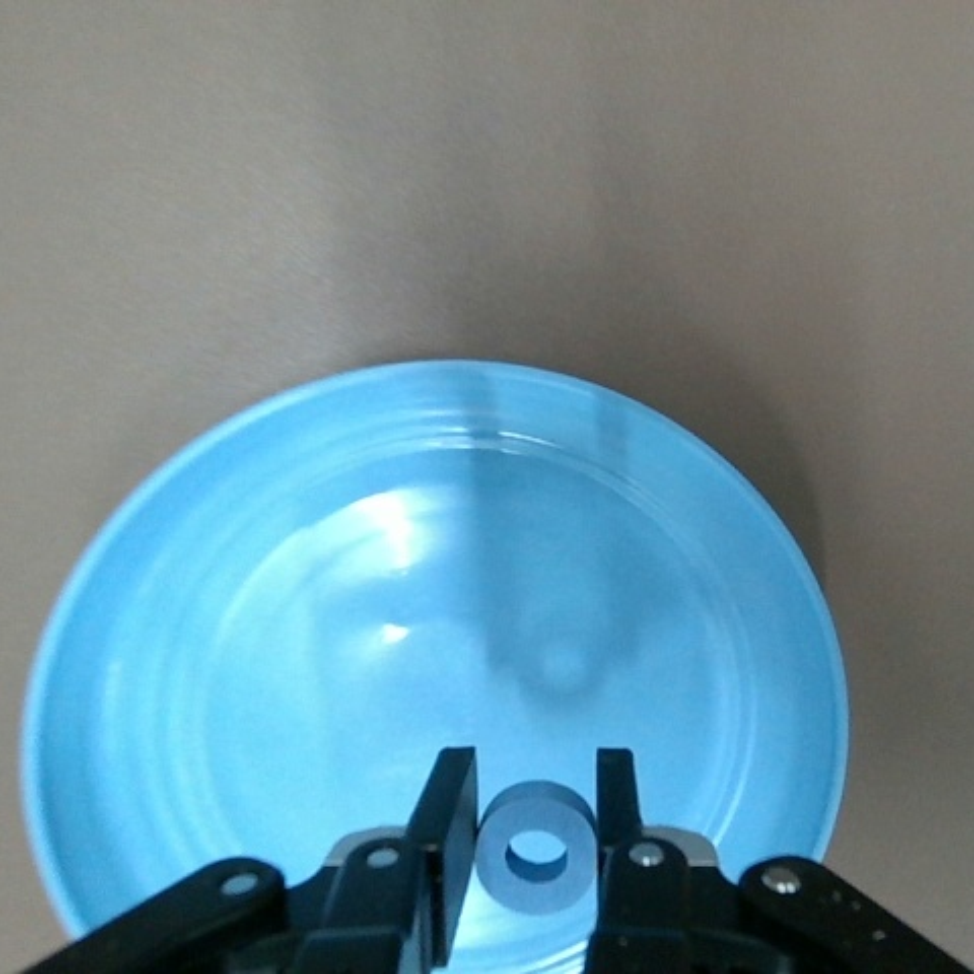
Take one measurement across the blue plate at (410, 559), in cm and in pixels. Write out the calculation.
Physical size: about 18.3 cm
Edges: (34, 668), (820, 595)
Apparent size = sqrt((820 - 34)^2 + (668 - 595)^2) = 789 px
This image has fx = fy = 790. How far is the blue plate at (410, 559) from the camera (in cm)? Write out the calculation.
Depth = focal length * physical size / apparent size = 790 * 18.3 / 789 = 18.3 cm
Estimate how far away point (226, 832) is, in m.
0.207
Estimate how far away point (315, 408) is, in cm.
17.7
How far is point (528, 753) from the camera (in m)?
0.214
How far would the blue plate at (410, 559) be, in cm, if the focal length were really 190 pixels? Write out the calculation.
Depth = focal length * physical size / apparent size = 190 * 18.3 / 789 = 4.4 cm
